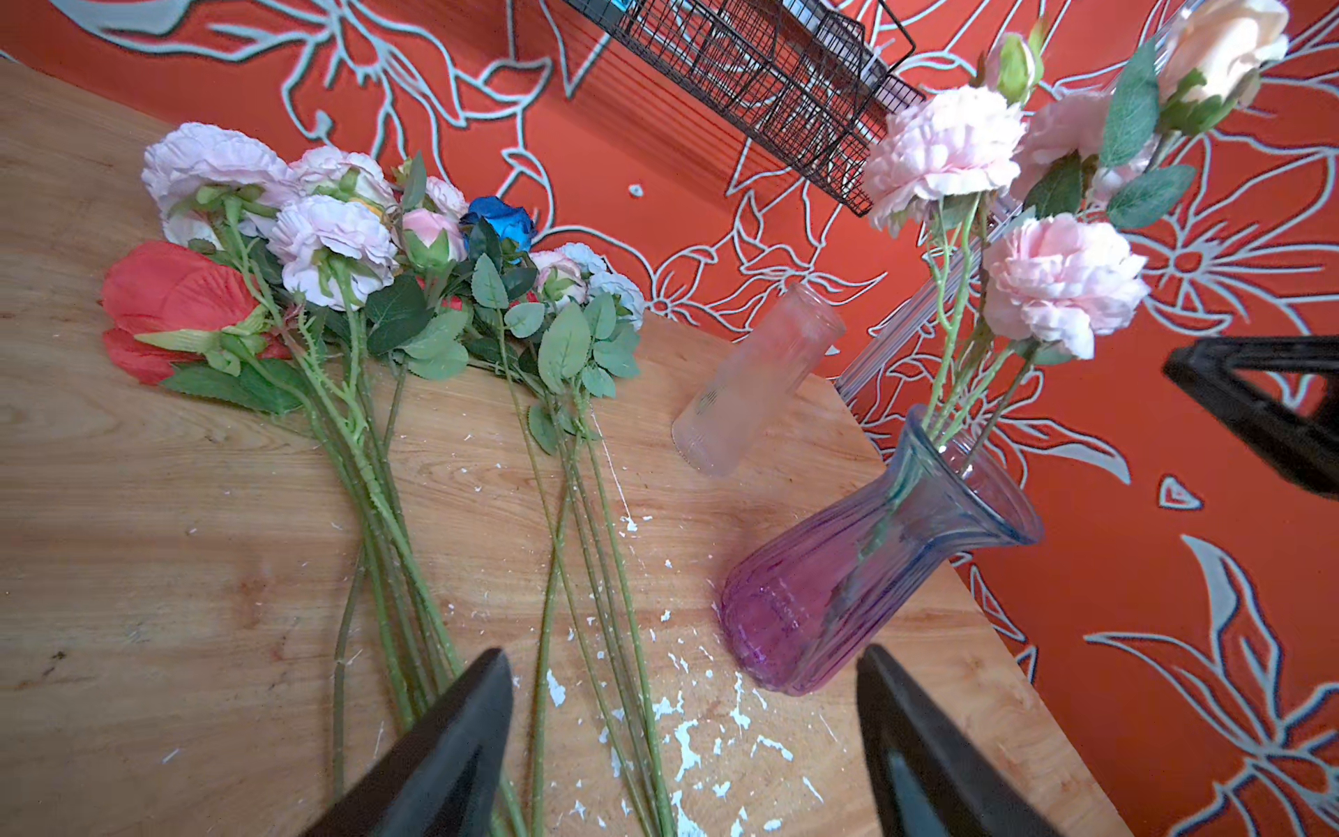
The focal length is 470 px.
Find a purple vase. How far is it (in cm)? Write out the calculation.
Position in the image: (825, 582)
Opposite edges: (726, 641), (996, 460)
Size in pixels = √((996 − 726)² + (641 − 460)²) = 325 px
Physical size ≈ 23.4 cm
Distance = focal length × physical size ÷ size in pixels = 470 × 23.4 ÷ 325 = 33.8 cm
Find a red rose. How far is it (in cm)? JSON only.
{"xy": [164, 289], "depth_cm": 27.0}
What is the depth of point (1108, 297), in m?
0.230
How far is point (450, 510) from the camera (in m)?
0.328
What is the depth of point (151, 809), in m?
0.182
